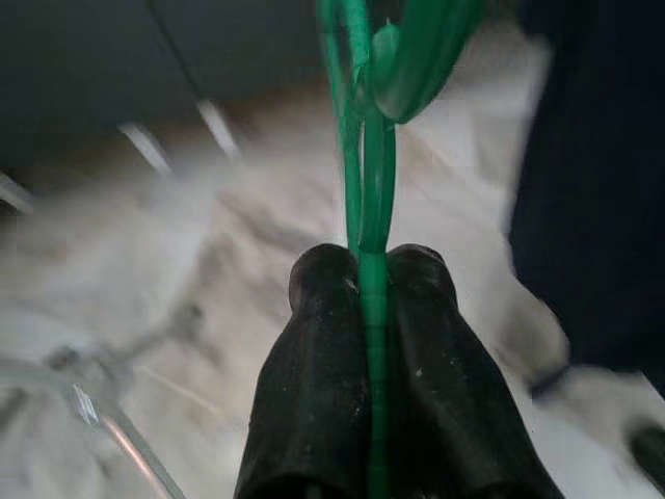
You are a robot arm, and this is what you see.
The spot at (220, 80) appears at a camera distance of 33.4 inches.
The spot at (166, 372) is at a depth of 32.2 inches.
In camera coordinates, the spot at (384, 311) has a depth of 3.1 inches.
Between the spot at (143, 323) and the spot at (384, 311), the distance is 36.1 inches.
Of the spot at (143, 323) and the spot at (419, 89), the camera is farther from the spot at (143, 323).
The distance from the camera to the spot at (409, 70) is 2.6 inches.
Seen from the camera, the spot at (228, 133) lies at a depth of 40.7 inches.
